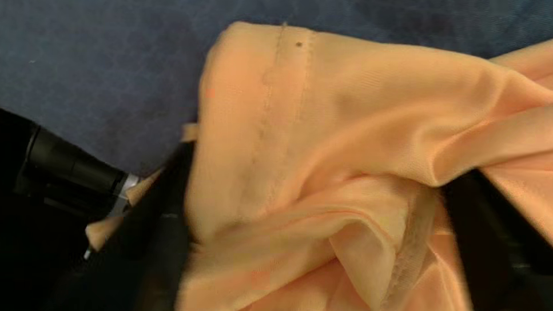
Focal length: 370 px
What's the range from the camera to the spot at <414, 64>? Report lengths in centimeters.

9.3

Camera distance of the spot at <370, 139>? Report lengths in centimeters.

9.7

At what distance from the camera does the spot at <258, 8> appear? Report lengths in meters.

0.107

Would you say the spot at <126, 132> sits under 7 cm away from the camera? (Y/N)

N

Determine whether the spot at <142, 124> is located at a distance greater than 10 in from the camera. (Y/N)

N

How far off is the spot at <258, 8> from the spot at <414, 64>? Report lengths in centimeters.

4.7

